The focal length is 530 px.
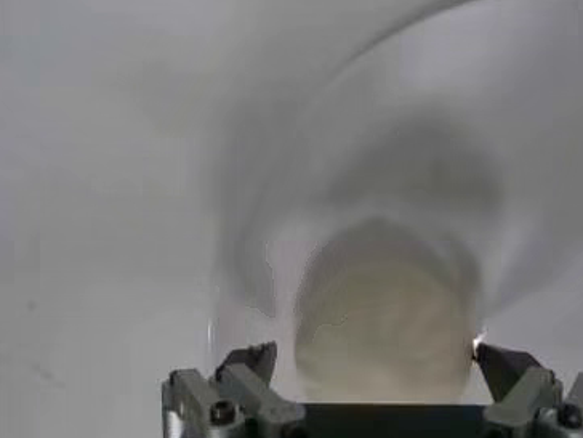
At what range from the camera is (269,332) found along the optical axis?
0.818ft

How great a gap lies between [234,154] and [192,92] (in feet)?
0.126

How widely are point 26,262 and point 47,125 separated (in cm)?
7.1

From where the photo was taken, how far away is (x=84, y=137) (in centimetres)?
28.3

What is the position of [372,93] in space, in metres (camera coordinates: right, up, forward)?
(0.037, 0.056, 0.234)

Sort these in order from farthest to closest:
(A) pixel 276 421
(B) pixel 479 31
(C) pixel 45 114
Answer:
(C) pixel 45 114
(B) pixel 479 31
(A) pixel 276 421

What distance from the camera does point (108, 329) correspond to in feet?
0.919

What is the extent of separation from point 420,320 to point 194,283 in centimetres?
11.5

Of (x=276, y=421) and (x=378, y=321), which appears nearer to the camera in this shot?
(x=276, y=421)

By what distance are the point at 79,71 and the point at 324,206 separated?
147mm

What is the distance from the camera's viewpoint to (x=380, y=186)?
24.5 cm

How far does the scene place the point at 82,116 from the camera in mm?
284

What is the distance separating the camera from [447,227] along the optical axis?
0.245 m

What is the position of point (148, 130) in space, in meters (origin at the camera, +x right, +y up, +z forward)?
(-0.072, 0.045, 0.277)

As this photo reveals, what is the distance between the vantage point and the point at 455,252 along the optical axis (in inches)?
9.62

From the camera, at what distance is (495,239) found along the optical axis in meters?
0.241

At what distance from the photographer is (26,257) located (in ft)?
0.946

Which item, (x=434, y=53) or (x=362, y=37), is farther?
(x=362, y=37)

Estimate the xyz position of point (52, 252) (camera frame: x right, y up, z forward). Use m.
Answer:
(-0.122, -0.018, 0.286)

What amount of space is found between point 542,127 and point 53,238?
25.0cm

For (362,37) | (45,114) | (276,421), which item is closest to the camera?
(276,421)

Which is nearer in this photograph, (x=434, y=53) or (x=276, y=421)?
(x=276, y=421)

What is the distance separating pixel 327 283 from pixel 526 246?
0.097 meters
